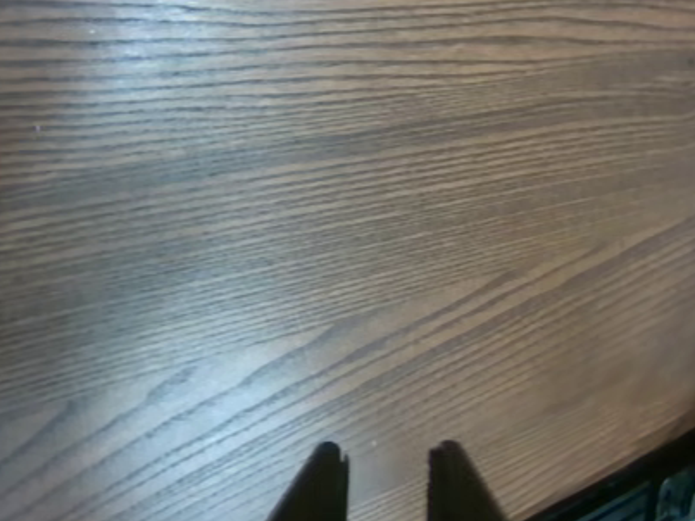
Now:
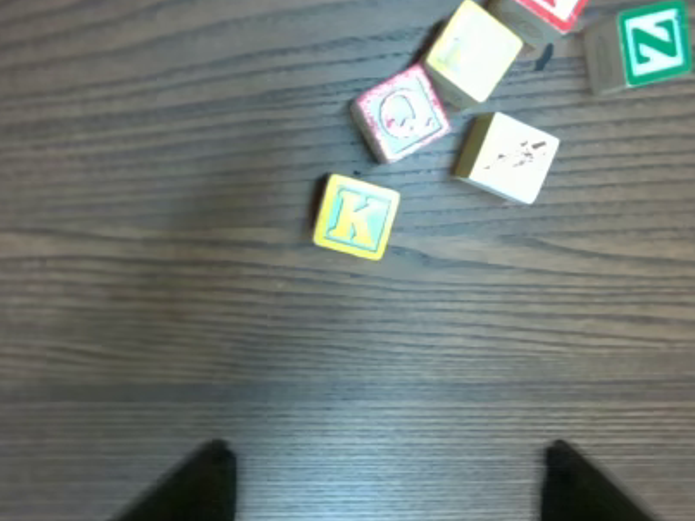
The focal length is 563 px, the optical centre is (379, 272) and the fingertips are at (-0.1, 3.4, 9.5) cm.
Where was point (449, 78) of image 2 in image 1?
out of view
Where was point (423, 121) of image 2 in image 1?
out of view
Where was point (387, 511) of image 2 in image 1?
[285, 297]
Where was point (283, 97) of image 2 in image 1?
out of view
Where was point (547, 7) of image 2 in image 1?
out of view
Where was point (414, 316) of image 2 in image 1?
[274, 58]
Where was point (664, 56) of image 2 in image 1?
out of view
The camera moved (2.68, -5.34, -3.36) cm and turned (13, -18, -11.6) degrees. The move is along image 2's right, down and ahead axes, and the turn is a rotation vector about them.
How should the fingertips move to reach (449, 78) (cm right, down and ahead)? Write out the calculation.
In image 1: out of view, so can't triangulate
Depth by eye ≈ 22.3 cm
Right of the camera = (x - centre x) × depth / focal length = (449 - 379) × 22.3 / 563 = 2.8 cm
Down from the camera = (y - centre y) × depth / focal length = (78 - 272) × 22.3 / 563 = -7.7 cm
From the fingertips = (right, down, depth) - fingertips = (2.8, -7.7, 22.3) - (-0.1, 3.4, 9.5) = (2.9, -11.1, 12.8) cm
Between the fingers? no
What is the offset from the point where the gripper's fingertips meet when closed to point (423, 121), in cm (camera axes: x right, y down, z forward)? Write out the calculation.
In image 1: out of view, so can't triangulate
Depth by eye ≈ 22.5 cm
Right of the camera = (x - centre x) × depth / focal length = (423 - 379) × 22.5 / 563 = 1.8 cm
Down from the camera = (y - centre y) × depth / focal length = (121 - 272) × 22.5 / 563 = -6.0 cm
From the fingertips = (right, down, depth) - fingertips = (1.8, -6.0, 22.5) - (-0.1, 3.4, 9.5) = (1.9, -9.4, 13.0) cm
Between the fingers? no
